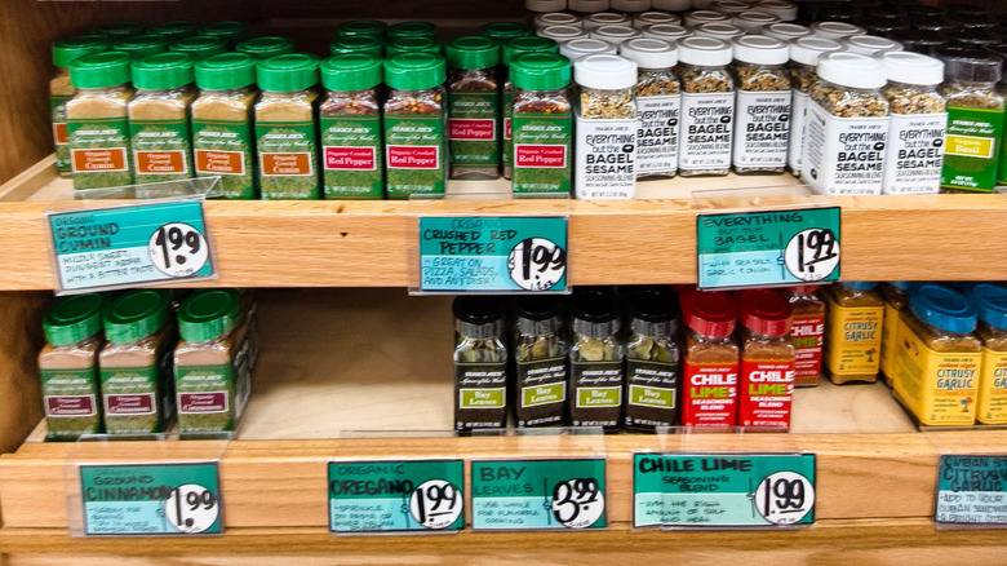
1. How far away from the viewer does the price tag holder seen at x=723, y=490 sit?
110.8 cm
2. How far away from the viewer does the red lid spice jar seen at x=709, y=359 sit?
113.3 cm
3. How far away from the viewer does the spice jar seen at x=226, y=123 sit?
106.7 cm
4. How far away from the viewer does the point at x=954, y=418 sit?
115.3 cm
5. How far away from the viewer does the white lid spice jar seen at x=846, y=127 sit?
105.9 cm
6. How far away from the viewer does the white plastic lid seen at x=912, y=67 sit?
106.4 cm
